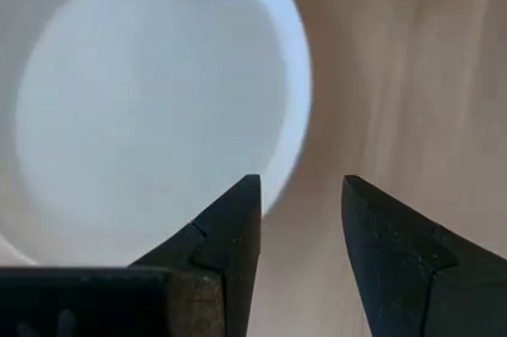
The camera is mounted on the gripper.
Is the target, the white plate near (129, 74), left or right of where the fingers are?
Hmm, left.
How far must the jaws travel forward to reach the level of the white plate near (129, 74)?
Roughly 107 millimetres.
